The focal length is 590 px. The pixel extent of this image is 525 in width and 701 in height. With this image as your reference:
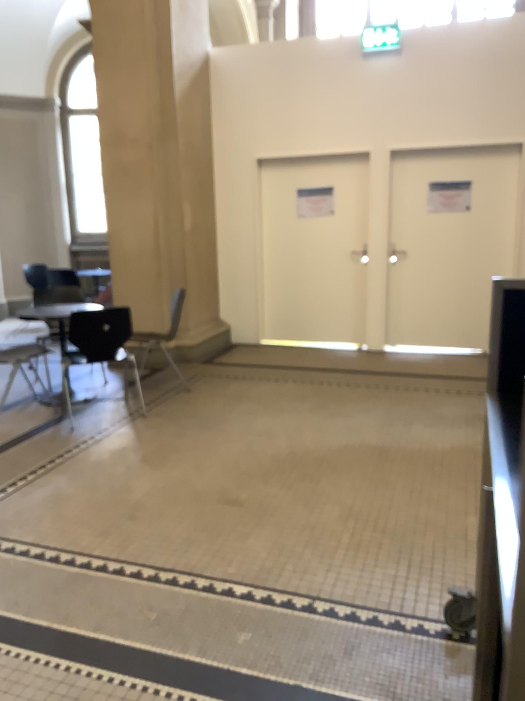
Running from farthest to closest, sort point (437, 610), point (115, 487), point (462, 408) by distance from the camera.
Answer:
point (462, 408), point (115, 487), point (437, 610)

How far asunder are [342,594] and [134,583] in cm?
80

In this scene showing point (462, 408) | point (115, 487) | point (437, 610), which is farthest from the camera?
point (462, 408)

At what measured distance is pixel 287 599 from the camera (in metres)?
2.19

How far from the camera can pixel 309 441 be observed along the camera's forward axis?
12.4 ft

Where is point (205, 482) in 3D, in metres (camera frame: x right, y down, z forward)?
(-0.31, 0.72, 3.19)

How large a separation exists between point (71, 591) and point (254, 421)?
2039 mm

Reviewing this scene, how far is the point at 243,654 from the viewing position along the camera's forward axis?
1.91 m

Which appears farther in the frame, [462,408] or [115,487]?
[462,408]

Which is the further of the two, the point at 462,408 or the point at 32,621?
the point at 462,408

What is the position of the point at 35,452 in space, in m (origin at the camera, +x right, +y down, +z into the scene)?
(-1.41, 0.64, 3.66)

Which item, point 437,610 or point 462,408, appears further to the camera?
point 462,408

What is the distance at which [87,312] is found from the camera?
4250 mm

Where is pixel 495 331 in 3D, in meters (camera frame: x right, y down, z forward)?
(0.70, -0.05, 1.79)

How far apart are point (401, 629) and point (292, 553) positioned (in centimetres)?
59

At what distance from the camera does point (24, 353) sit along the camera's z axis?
420 centimetres

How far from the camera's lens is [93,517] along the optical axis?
2.82 m

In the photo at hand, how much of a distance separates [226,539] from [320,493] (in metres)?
0.63

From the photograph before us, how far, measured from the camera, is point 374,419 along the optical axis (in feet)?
13.5

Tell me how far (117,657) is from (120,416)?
2.50m

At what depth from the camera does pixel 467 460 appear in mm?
3379

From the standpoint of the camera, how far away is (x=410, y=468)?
329 centimetres

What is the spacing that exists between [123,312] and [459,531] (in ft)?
8.79
